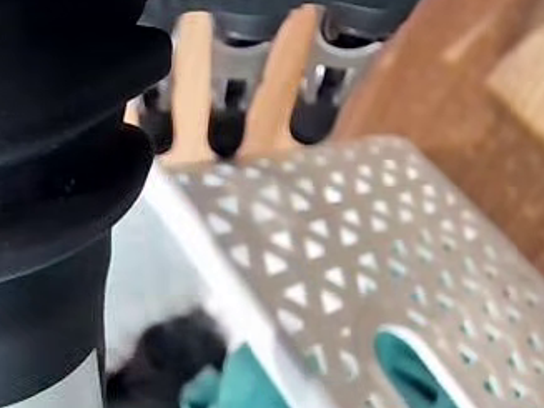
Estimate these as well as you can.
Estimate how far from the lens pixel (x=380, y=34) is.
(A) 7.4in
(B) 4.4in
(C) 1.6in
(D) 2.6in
(B)
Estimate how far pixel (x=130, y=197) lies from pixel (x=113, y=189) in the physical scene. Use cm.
0.3cm
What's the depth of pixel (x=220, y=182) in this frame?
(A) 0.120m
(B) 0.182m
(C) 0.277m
(B)
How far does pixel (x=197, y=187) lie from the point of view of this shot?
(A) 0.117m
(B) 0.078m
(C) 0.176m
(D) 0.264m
(C)
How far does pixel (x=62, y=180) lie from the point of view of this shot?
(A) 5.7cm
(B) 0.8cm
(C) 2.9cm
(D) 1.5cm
(A)
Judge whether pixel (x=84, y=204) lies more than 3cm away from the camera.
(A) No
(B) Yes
(B)
